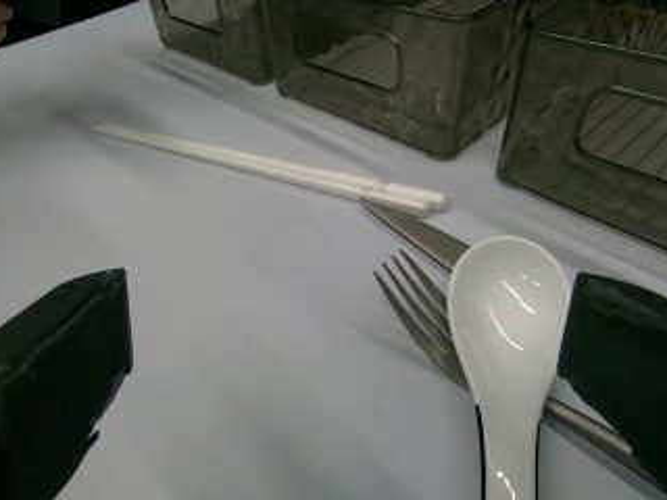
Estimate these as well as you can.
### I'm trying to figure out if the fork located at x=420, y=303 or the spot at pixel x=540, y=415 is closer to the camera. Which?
Closer: the spot at pixel x=540, y=415

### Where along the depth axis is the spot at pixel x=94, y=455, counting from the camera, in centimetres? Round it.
Roughly 15 cm.

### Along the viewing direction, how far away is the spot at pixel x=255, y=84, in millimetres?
About 338 mm from the camera.

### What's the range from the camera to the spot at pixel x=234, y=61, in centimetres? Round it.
It's about 34 cm away.

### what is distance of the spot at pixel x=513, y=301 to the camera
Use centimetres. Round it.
Maybe 17 cm.

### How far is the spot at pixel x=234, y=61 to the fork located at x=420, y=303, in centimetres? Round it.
Straight line: 25 cm.

